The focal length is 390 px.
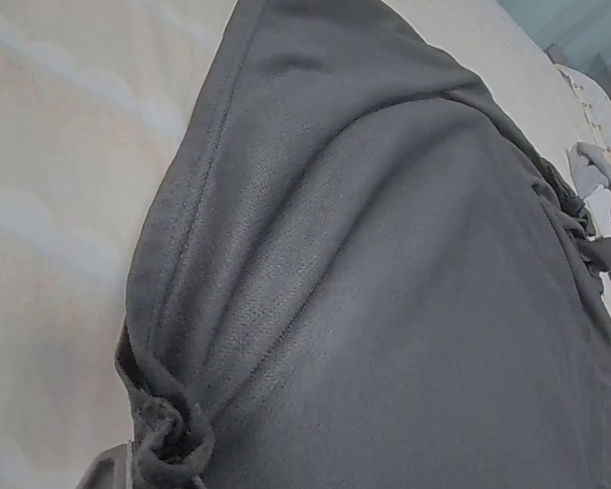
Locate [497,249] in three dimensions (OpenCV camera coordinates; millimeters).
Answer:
(132, 3, 276)

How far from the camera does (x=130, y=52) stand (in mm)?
163

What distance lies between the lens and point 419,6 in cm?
48.3

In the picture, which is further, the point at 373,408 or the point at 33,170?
the point at 373,408

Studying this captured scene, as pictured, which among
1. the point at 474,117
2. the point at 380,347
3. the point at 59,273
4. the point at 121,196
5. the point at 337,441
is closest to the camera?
the point at 59,273

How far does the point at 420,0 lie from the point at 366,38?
12.05 inches

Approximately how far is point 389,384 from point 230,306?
0.091 metres

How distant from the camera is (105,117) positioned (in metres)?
0.142

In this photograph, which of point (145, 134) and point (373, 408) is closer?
point (145, 134)

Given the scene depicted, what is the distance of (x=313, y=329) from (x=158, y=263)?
0.068 metres

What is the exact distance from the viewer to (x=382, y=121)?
237mm

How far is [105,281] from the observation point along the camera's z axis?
0.118m

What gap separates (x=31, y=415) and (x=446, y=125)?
30.3 cm

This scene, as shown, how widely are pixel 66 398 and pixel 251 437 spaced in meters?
0.068

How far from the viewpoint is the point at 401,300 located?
201 millimetres

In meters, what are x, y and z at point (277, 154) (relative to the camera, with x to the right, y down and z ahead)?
(-0.012, -0.041, 0.179)

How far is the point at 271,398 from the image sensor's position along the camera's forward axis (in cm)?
14.2

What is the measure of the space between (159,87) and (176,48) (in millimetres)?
33

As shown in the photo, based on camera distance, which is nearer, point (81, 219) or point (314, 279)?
point (81, 219)

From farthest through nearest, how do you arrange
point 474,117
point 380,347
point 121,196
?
point 474,117, point 380,347, point 121,196

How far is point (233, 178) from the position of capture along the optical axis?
160 millimetres

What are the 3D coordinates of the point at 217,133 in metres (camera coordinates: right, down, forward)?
(-0.036, -0.049, 0.168)

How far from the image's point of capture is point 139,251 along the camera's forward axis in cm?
12.8
